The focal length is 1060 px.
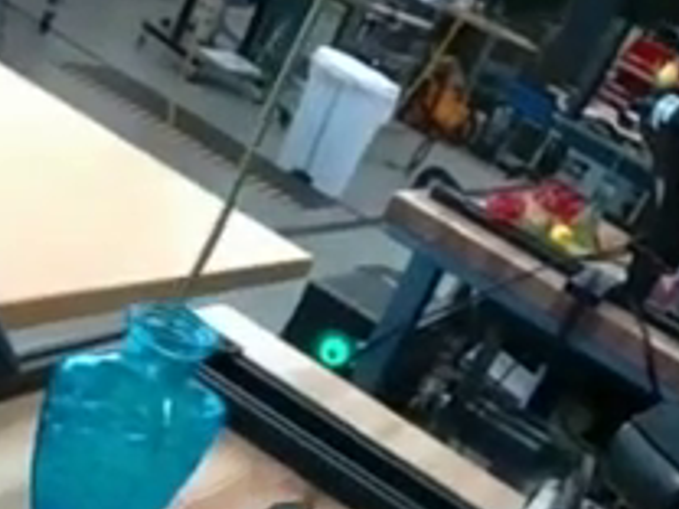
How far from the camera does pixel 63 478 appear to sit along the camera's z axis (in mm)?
511

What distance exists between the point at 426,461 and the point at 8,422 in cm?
31.0

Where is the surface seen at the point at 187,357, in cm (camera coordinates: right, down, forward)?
(-7.2, 5.0, 51.0)

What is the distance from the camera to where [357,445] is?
2.395 ft

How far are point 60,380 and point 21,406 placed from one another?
0.143 m

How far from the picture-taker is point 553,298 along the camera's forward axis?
1.632 metres

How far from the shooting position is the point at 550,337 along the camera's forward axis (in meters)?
1.644

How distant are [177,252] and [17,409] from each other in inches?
14.81

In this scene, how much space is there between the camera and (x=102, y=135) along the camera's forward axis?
4.049 feet

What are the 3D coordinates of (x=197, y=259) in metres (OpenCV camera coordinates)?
(-0.130, 0.007, 1.001)

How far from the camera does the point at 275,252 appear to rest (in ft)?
3.704

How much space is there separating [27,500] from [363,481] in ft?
0.746

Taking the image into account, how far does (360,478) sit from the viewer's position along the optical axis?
2.273 feet

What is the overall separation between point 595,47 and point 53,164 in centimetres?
76.0

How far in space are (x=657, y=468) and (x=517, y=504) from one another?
0.617 ft

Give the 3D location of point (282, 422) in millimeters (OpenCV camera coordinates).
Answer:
(-38, 117, 725)

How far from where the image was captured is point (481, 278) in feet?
5.503

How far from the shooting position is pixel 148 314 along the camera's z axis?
0.513 m
